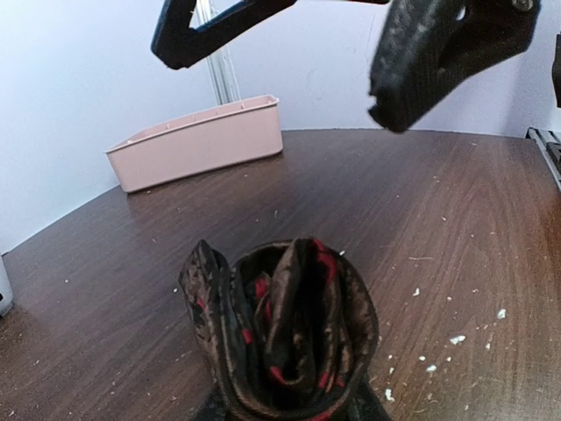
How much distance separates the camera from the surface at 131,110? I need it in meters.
Its depth is about 0.568 meters.
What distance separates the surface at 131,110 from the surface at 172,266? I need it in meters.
They're about 0.503 meters apart.
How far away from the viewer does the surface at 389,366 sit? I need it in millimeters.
Approximately 123 millimeters.
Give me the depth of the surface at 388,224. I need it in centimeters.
That's 23.1 centimeters.
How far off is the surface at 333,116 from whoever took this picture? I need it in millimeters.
Approximately 626 millimeters.
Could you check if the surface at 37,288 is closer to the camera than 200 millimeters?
no
